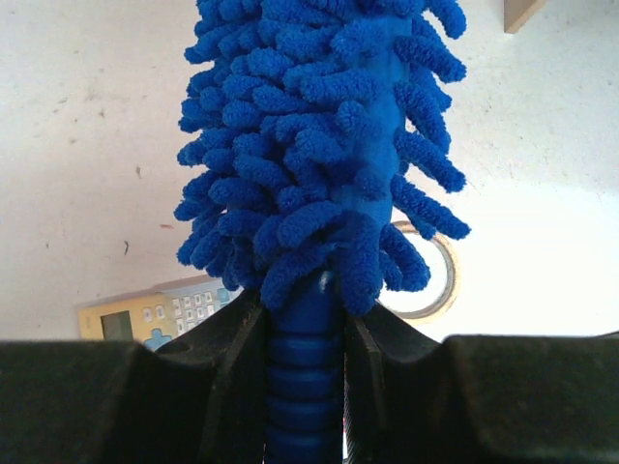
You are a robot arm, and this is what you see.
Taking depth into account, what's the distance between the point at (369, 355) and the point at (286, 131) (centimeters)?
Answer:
Roughly 6.1 centimeters
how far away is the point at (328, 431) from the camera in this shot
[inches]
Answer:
Roughly 4.1 inches
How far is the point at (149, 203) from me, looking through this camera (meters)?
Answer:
Roughly 0.333 meters
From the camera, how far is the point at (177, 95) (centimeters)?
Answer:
Roughly 34.9 centimeters
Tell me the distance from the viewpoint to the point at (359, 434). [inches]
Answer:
Roughly 3.3 inches
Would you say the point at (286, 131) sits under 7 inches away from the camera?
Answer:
Yes
